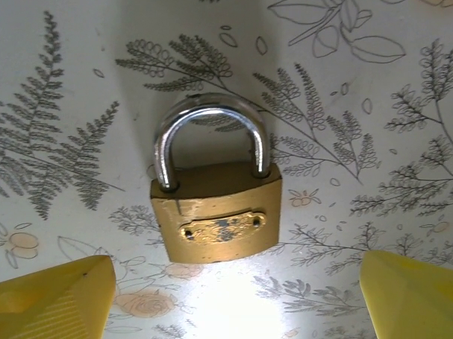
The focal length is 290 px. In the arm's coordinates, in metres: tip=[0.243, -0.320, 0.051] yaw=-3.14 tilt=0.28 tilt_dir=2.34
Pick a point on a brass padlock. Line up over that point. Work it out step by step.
Brass padlock: pixel (218, 214)
Going straight down, the gripper lands at: (227, 225)
Offset right in the image ≈ -0.003 m
Offset up in the image ≈ 0.007 m
Image right, in the arm's axes = (cos(yaw), sin(yaw)) = (cos(-3.14), sin(-3.14)) = (-1.000, -0.002)
Image up, in the arm's axes = (-sin(yaw), cos(yaw)) = (0.002, -1.000)
Move = offset right × image right + offset up × image up = -0.003 × (-1.000, -0.002) + 0.007 × (0.002, -1.000) = (0.003, -0.007) m
Target = tip + move = (0.243, -0.320) + (0.003, -0.007) = (0.246, -0.327) m
Distance to move = √(0.003² + (-0.007)²) = 0.008 m
Lined up to begin with (within 0.02 m)? 0.008 < 0.02, so yes
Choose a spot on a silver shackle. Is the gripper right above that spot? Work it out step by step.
Silver shackle: pixel (196, 106)
Going straight down, the gripper lands at: (227, 225)
Offset right in the image ≈ -0.006 m
Offset up in the image ≈ 0.044 m
Image right, in the arm's axes = (cos(yaw), sin(yaw)) = (cos(-3.14), sin(-3.14)) = (-1.000, -0.002)
Image up, in the arm's axes = (-sin(yaw), cos(yaw)) = (0.002, -1.000)
Move = offset right × image right + offset up × image up = -0.006 × (-1.000, -0.002) + 0.044 × (0.002, -1.000) = (0.006, -0.044) m
Target = tip + move = (0.243, -0.320) + (0.006, -0.044) = (0.249, -0.364) m
Distance to move = √(0.006² + (-0.044)²) = 0.044 m
Lined up (within 0.02 m)? 0.044 ≥ 0.02, so no
